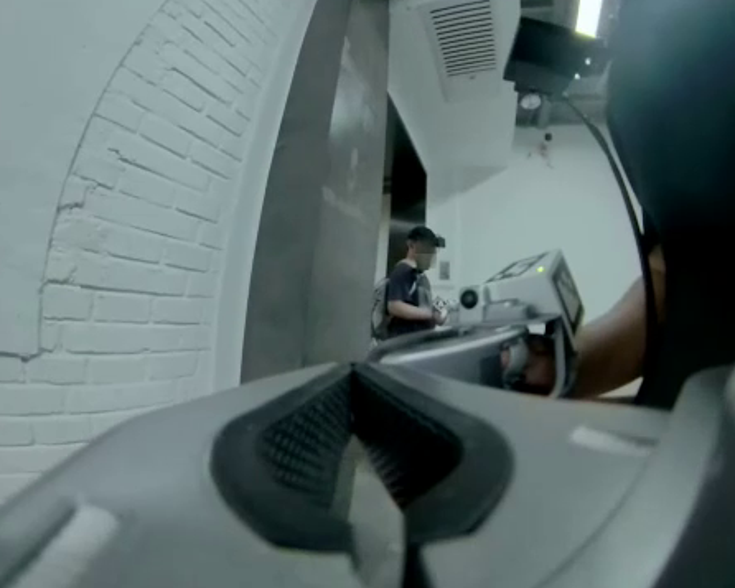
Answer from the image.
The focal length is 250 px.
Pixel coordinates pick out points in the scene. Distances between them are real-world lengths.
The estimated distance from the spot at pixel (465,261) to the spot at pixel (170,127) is 3.10m.
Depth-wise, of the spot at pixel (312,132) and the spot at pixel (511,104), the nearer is the spot at pixel (312,132).
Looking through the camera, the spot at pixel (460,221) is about 3.01m away.
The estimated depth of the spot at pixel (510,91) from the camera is 1.47m.
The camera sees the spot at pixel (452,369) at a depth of 0.14m.
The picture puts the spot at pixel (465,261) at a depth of 2.99m.
